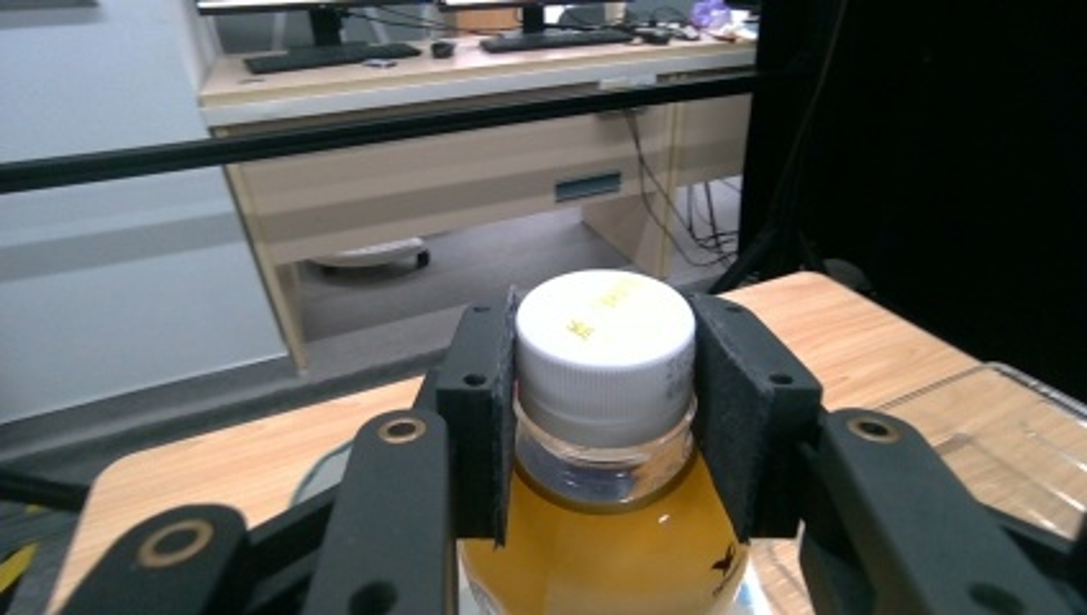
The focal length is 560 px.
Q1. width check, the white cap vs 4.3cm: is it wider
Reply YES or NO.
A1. NO

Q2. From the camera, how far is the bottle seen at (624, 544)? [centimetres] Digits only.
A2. 8.2

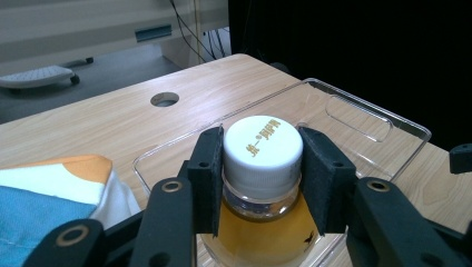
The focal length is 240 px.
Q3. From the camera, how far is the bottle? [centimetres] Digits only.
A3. 8.2

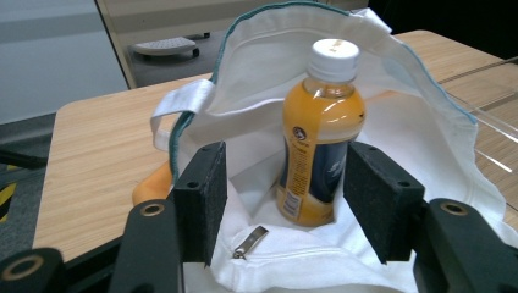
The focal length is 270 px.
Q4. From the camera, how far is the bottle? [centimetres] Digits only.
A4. 17.7

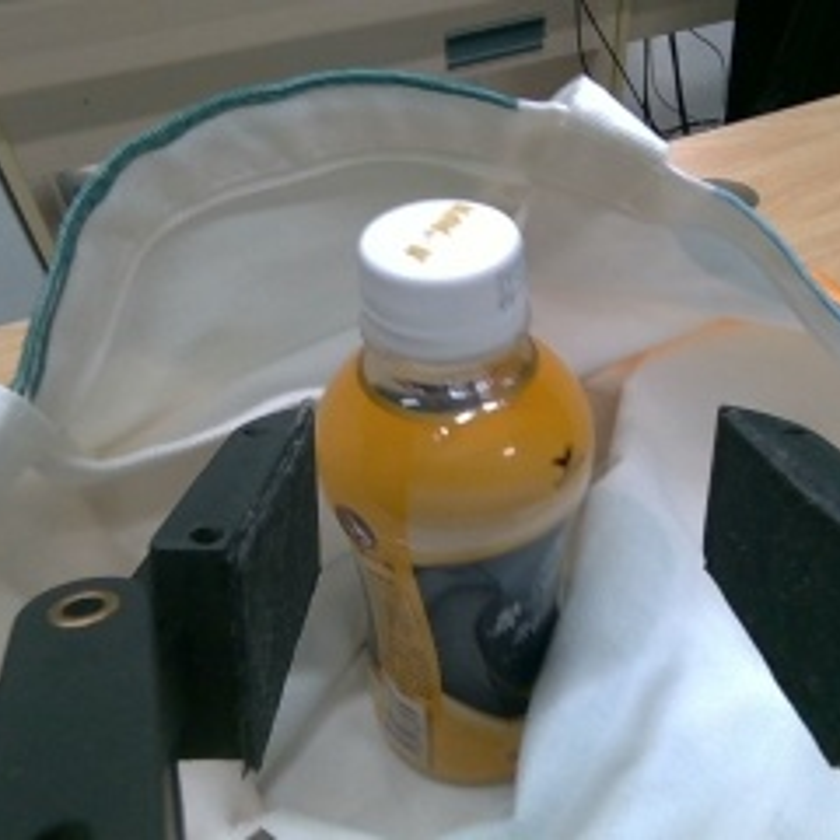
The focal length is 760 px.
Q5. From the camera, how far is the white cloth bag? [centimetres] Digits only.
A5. 20.8

